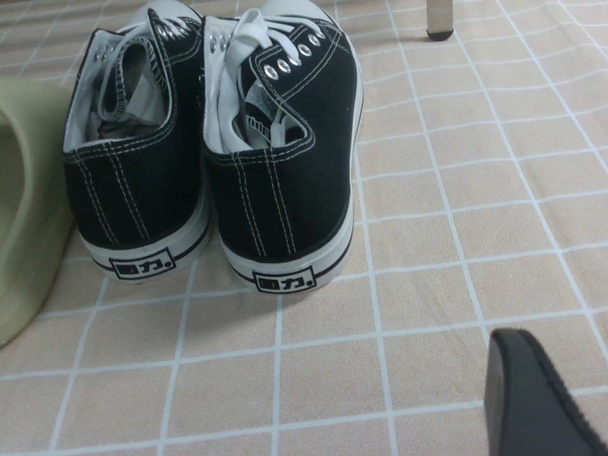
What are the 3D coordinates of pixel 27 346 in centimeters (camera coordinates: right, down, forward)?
(-14.2, 6.1, 30.5)

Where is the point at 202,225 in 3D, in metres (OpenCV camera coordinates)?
(-0.057, -0.002, 0.326)

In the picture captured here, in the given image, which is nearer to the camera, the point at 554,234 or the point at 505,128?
the point at 554,234

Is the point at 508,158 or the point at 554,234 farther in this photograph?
the point at 508,158

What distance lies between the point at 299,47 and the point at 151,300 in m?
0.155

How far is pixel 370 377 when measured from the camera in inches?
10.19

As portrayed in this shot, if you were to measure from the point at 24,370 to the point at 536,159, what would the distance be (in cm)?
31.1

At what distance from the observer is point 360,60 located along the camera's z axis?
47.8 cm

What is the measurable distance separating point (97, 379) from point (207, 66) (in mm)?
160

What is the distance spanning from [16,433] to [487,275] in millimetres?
236

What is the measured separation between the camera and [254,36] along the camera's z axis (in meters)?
0.288

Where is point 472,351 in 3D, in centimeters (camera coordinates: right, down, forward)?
(7.7, 5.7, 26.1)

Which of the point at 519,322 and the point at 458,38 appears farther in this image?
the point at 458,38

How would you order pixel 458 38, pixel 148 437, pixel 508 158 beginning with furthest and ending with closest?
pixel 458 38, pixel 508 158, pixel 148 437

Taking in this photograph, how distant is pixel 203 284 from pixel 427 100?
218 millimetres

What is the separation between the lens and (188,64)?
0.990 feet

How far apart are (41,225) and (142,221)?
76mm

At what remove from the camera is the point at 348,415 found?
0.247 metres

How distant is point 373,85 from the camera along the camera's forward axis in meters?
0.447

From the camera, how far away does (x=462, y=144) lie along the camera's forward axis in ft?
1.234

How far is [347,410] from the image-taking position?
0.249m

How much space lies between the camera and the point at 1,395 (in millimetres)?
285

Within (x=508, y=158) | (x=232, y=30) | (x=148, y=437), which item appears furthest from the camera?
(x=508, y=158)
